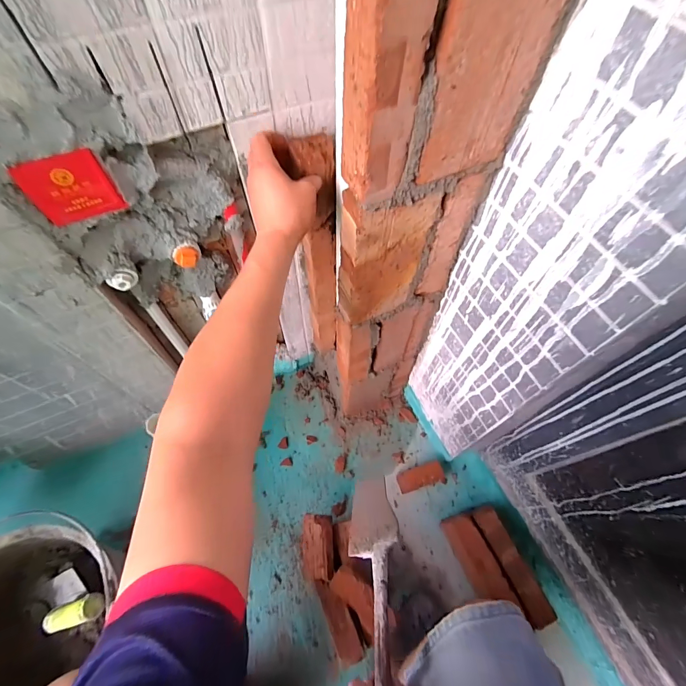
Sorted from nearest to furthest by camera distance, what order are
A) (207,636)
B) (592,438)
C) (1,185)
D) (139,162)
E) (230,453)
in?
(207,636), (230,453), (1,185), (139,162), (592,438)

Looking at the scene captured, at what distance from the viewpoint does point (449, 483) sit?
2.928 ft

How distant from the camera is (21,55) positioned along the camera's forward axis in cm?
30.7

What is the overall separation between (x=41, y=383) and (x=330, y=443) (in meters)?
0.602

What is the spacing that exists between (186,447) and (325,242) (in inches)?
15.59

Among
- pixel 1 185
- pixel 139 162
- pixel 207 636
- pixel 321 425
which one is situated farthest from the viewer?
pixel 321 425

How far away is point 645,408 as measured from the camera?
44.2 cm

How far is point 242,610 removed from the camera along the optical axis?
0.217 metres

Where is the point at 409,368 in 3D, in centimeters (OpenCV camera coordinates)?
(15.5, 6.0, 85.7)

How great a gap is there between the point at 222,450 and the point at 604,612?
0.802 m

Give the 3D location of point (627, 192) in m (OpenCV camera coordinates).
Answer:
(0.235, -0.125, 0.304)

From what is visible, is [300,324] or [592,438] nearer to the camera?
[592,438]

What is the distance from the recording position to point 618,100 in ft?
0.932

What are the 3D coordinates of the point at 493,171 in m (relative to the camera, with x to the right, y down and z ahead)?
(0.169, -0.192, 0.412)

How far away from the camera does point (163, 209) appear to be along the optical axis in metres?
0.508

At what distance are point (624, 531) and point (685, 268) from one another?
1.558 feet

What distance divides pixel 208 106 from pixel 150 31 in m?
0.078

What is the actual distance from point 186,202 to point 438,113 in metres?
0.364

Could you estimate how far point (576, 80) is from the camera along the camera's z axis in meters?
0.306

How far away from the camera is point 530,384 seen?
0.507m

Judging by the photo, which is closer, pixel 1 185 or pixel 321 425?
pixel 1 185

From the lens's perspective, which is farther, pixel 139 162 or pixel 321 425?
pixel 321 425

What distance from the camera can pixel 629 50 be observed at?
0.873 ft
